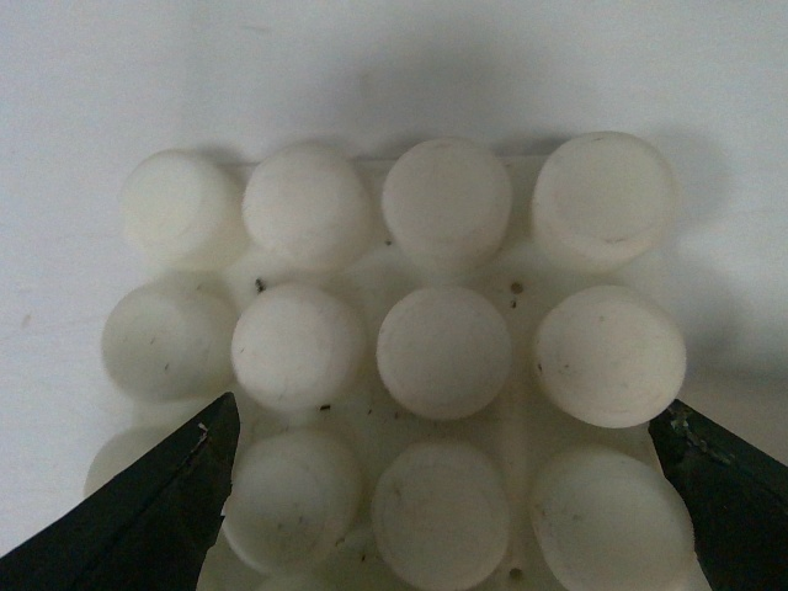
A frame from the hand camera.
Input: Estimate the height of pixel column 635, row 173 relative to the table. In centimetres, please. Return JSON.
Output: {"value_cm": 2.3}
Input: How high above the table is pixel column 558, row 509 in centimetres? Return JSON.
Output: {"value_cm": 2.0}
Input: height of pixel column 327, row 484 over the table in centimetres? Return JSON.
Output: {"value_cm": 2.0}
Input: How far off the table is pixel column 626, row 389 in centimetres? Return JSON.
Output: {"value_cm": 2.5}
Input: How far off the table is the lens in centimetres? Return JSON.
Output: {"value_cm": 11.2}
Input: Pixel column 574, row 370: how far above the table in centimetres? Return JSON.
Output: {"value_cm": 2.4}
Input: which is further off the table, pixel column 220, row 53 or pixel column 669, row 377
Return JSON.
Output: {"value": "pixel column 669, row 377"}
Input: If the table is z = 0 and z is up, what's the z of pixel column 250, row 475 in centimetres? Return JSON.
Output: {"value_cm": 2.2}
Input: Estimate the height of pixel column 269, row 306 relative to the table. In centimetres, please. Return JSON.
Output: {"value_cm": 2.2}
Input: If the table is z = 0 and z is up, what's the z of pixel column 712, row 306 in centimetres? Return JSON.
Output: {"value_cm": 0.0}
